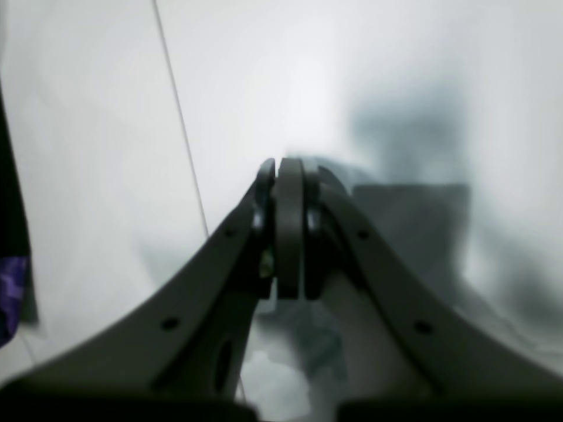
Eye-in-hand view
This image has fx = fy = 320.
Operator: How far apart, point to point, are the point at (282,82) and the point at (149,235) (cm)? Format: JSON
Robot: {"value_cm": 9.4}
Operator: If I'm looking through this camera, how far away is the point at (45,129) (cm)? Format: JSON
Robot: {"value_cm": 15.4}
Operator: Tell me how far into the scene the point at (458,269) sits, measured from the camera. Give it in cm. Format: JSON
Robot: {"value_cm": 12.2}
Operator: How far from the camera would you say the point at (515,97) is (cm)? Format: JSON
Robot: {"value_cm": 10.2}
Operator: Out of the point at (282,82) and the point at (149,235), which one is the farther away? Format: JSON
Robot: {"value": "point at (149,235)"}
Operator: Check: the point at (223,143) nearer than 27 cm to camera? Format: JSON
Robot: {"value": true}
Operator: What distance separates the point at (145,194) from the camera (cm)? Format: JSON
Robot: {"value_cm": 15.0}
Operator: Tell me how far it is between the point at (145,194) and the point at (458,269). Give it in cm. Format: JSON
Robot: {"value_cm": 13.8}
